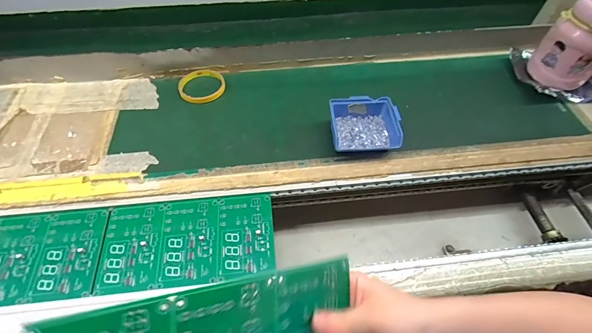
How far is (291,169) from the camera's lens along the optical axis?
0.498 meters

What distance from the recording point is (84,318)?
18.8cm

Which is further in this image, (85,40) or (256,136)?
(85,40)

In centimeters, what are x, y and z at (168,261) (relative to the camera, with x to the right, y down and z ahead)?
(-16.8, 12.5, 42.9)

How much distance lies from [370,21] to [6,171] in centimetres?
169.0

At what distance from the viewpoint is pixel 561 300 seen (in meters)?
0.320

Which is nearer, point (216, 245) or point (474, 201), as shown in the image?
point (216, 245)

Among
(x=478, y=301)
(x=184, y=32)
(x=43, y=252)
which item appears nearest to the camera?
(x=478, y=301)

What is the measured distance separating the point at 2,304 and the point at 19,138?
27.3cm

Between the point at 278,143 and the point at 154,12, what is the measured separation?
169.2 cm

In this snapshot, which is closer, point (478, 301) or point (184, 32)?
point (478, 301)

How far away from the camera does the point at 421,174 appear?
0.499 m

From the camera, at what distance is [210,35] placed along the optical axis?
1846mm

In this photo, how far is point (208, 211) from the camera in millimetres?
469

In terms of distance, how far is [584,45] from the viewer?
501mm

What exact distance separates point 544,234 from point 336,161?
0.354m

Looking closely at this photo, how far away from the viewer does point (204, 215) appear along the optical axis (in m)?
0.466

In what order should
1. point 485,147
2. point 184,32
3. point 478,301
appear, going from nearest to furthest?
point 478,301 → point 485,147 → point 184,32

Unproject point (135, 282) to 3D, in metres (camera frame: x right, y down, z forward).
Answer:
(-0.203, 0.147, 0.413)

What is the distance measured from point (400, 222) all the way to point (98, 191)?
48.5cm

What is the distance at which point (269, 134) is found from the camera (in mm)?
548

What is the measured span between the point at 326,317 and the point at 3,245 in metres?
0.452

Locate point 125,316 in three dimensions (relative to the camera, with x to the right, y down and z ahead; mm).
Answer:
(-104, 91, 198)
